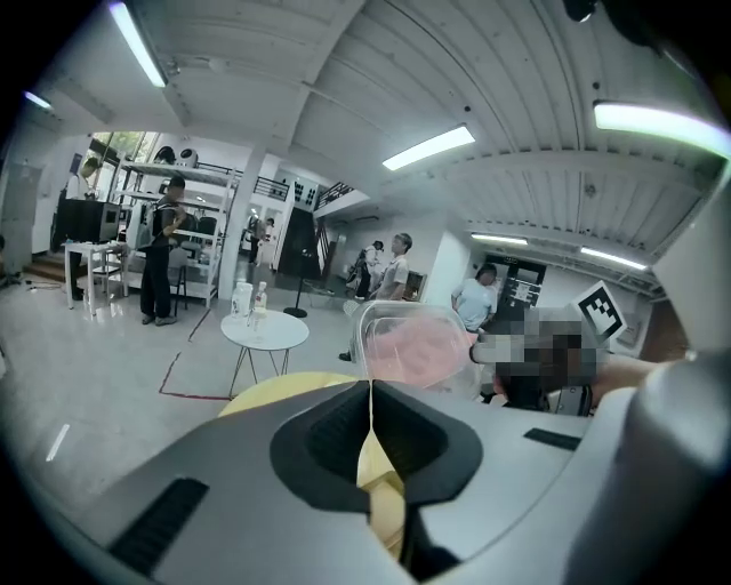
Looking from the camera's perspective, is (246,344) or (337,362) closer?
(246,344)

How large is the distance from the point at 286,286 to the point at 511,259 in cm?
581.4

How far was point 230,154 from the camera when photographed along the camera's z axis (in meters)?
3.769

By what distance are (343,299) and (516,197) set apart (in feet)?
12.039

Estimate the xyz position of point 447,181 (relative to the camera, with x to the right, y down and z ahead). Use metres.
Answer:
(1.159, -1.643, 2.118)

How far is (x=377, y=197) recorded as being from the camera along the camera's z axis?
340.7cm

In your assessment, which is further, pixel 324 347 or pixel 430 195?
pixel 430 195

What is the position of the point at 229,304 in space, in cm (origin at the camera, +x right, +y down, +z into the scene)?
(-217.2, 15.7, 231.4)

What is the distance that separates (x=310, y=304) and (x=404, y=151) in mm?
2871

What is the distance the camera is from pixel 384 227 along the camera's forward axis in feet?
14.878

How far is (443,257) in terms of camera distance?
3.616 meters

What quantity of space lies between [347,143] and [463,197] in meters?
2.189

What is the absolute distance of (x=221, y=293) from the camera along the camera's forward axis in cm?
235.0

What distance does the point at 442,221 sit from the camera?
3386 millimetres

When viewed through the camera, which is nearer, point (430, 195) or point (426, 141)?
point (426, 141)

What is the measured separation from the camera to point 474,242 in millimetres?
4144

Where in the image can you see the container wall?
(407,341)

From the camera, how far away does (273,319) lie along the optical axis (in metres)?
1.002
